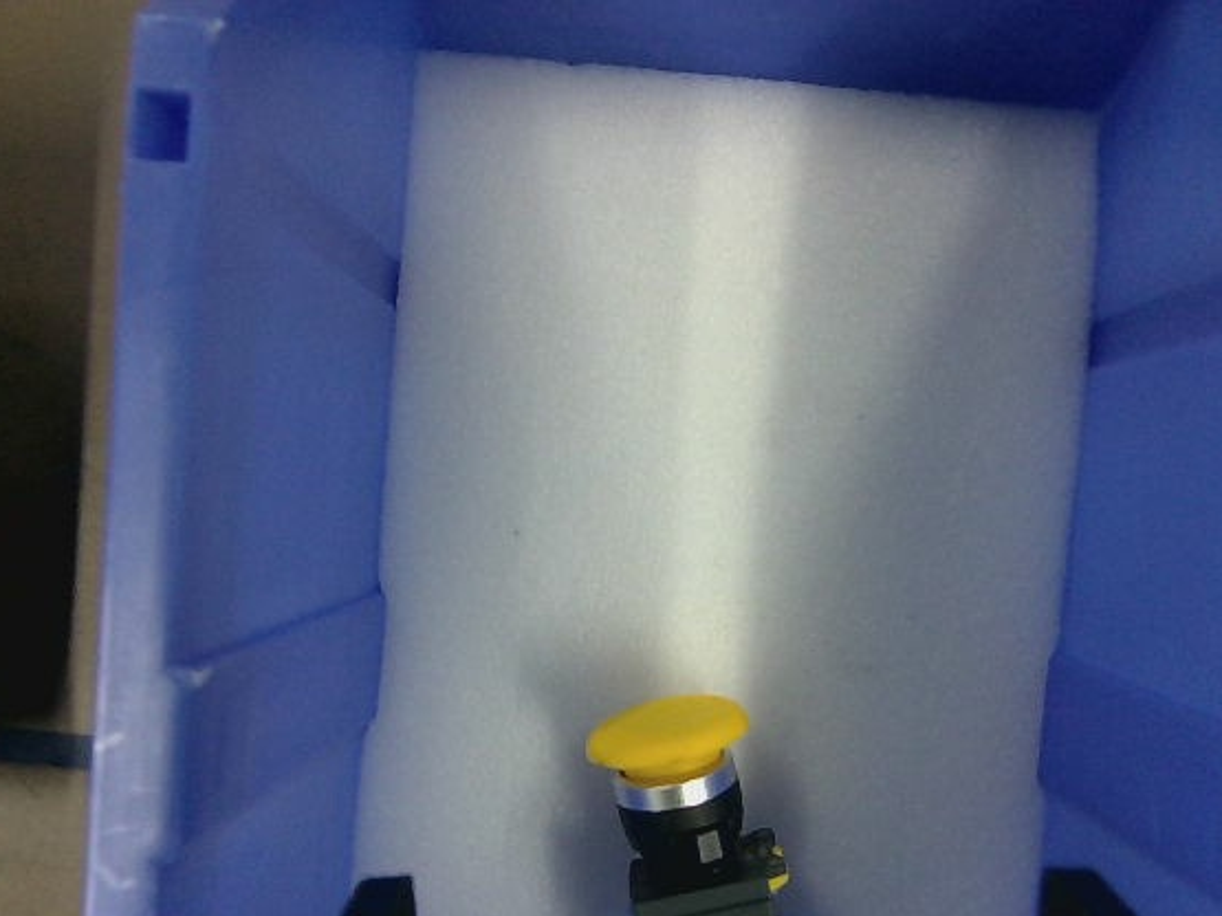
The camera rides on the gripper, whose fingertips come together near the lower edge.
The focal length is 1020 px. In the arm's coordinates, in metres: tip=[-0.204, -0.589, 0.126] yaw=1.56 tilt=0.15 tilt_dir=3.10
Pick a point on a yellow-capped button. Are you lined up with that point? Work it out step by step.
Yellow-capped button: pixel (666, 743)
Spot straight below the gripper: (699, 792)
Error right in the picture: about -0.008 m
Error up in the picture: about 0.011 m
Picture right, in the arm's axes = (cos(yaw), sin(yaw)) = (cos(1.56), sin(1.56)) = (0.011, 1.000)
Picture up, in the arm's axes = (-sin(yaw), cos(yaw)) = (-1.000, 0.011)
Move = error right * picture right + error up * picture up = -0.008 * (0.011, 1.000) + 0.011 * (-1.000, 0.011) = (-0.011, -0.008) m
Goal = tip + move = (-0.204, -0.589) + (-0.011, -0.008) = (-0.215, -0.597) m
Length of the move = sqrt((-0.011)^2 + (-0.008)^2) = 0.014 m
Lined up (within 0.02 m)? 0.014 < 0.02, so yes
